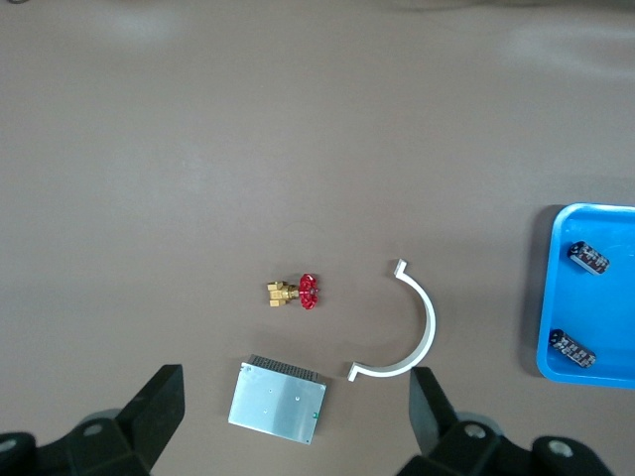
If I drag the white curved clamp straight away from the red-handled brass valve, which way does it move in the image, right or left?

right

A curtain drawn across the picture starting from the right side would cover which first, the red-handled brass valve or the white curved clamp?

the white curved clamp

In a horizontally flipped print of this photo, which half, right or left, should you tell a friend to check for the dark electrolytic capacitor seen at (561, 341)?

left

